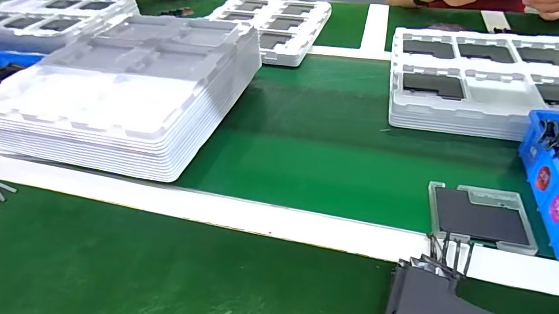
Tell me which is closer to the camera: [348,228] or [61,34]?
[348,228]

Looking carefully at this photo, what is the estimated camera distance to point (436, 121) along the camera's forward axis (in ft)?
1.609

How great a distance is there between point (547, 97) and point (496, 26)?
34.8 centimetres

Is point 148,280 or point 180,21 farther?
point 180,21

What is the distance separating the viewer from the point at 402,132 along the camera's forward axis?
519 millimetres

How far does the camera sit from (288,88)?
61.4 centimetres

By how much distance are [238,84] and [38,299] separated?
1.193 ft

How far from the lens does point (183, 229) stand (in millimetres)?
398

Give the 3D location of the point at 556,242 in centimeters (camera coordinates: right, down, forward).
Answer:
(28.2, 8.7, 34.1)

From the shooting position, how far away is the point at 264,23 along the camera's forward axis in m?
0.780

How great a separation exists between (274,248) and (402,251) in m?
0.134

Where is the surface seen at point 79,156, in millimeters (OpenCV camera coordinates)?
(-253, -2, 447)

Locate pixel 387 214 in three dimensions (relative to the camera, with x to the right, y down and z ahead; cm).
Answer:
(16.6, 8.7, 52.3)

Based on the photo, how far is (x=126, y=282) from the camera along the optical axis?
0.359m

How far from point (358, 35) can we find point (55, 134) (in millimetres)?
606

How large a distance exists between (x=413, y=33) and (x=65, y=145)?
0.613m

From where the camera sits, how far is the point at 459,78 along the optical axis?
1.768 ft

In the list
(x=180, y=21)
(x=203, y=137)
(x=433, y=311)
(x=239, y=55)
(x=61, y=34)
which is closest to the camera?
(x=433, y=311)

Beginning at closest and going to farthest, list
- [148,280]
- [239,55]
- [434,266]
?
[434,266] → [148,280] → [239,55]

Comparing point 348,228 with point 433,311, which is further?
point 348,228

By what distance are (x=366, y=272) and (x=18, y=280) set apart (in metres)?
0.351

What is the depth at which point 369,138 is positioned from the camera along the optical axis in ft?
1.746

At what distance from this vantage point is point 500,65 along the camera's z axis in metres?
0.562
